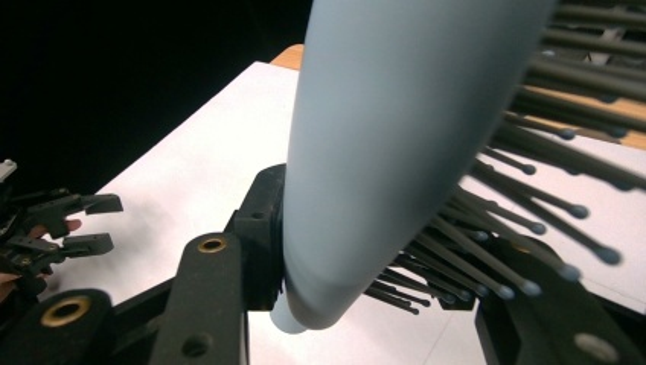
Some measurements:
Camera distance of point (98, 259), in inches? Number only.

16.7

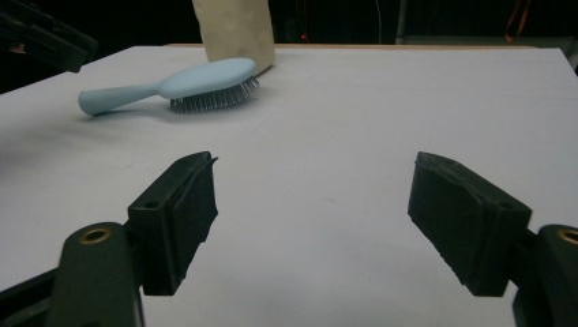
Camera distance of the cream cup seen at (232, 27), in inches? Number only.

14.6

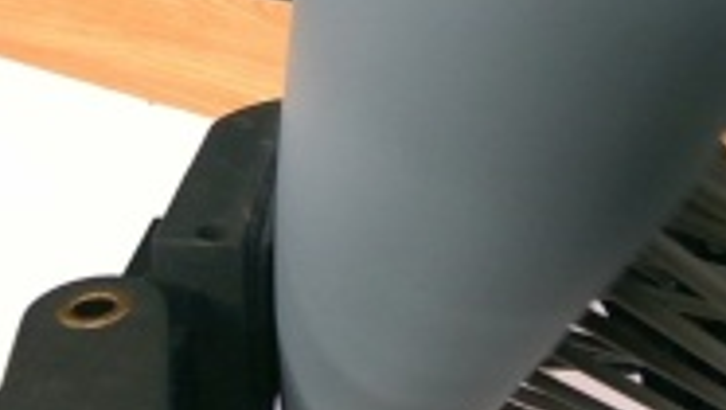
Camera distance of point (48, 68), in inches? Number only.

19.2

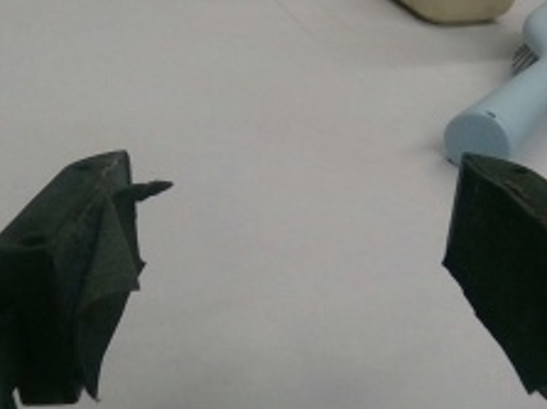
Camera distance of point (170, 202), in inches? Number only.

8.0

